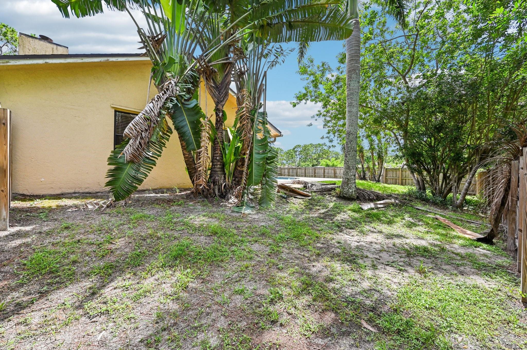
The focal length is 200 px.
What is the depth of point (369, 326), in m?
1.870
